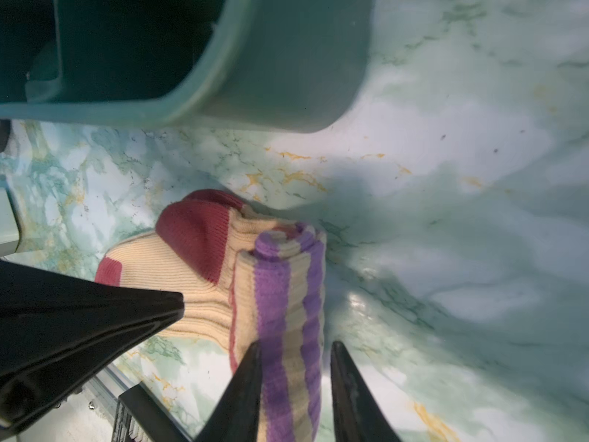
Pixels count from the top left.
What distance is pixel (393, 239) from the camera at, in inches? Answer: Its depth is about 4.4 in.
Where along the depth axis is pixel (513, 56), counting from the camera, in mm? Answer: About 83 mm from the camera.
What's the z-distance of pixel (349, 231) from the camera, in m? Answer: 0.120 m, roughly.
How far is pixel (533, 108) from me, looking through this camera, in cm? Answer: Roughly 8.2 cm from the viewpoint.
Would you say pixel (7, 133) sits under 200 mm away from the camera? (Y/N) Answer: N
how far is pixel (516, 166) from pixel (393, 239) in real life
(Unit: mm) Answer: It comes to 49 mm.
